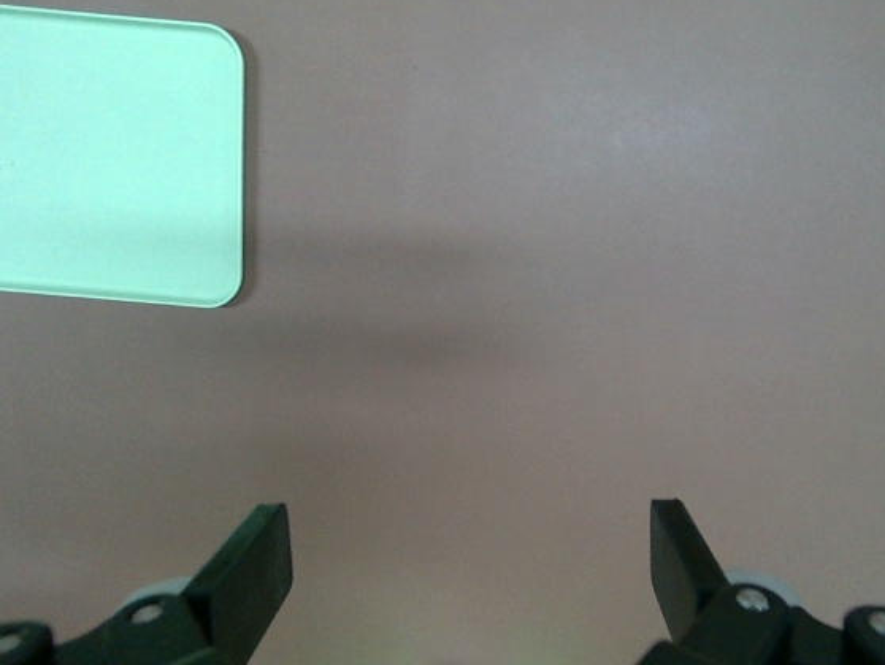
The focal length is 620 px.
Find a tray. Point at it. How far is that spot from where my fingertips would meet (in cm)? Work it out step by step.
Where the fingertips would meet: at (471, 510), depth ≈ 16.4 cm
Tray: at (121, 108), depth ≈ 57.2 cm
Forward = object depth − fingertip depth = 57.2 − 16.4 = 40.8 cm
Right of the fingertips ≈ -35.6 cm
Down from the fingertips ≈ -22.7 cm
Straight-line distance = √(forward² + right² + down²) = √(40.8² + (-35.6)² + (-22.7)²) = 58.7 cm
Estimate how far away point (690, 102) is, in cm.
56.6
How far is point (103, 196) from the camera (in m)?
0.588
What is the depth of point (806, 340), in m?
0.607
